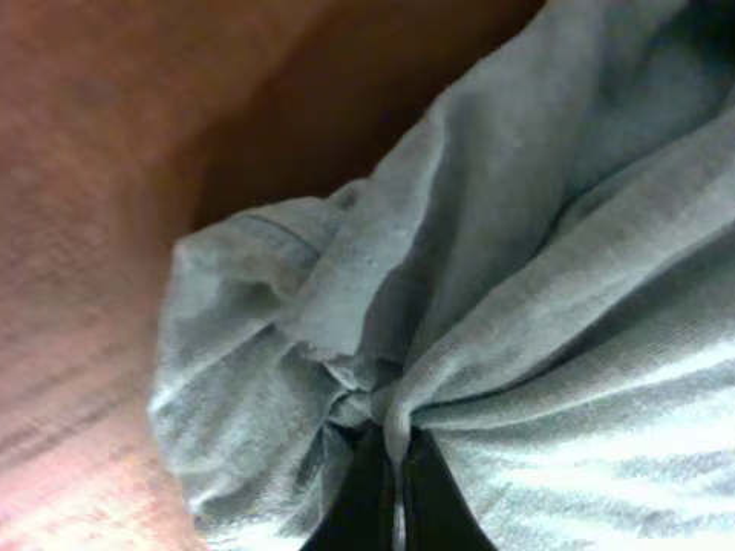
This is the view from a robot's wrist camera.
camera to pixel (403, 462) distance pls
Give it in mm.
82 millimetres.
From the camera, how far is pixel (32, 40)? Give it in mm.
77 millimetres.
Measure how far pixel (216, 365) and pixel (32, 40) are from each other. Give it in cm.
5.9 centimetres.
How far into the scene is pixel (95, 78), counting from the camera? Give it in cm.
8.0 centimetres.
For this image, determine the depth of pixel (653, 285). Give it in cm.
9.8 centimetres.
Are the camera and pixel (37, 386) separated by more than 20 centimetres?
No.
